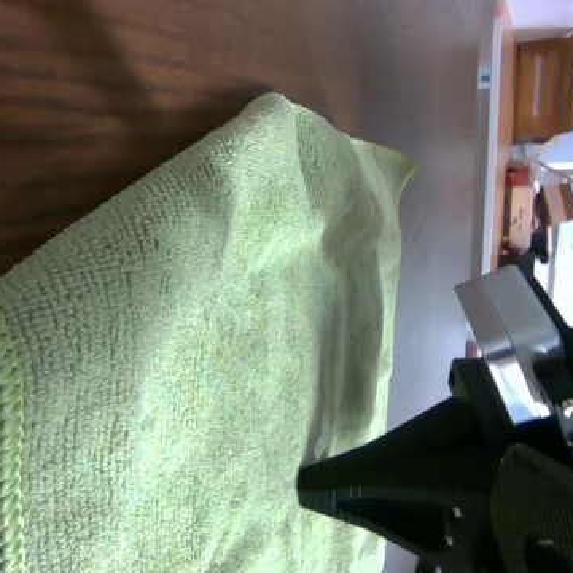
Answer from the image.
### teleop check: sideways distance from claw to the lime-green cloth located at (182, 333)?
Left by 0.7 in

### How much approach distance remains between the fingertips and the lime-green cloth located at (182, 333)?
About 1.8 in

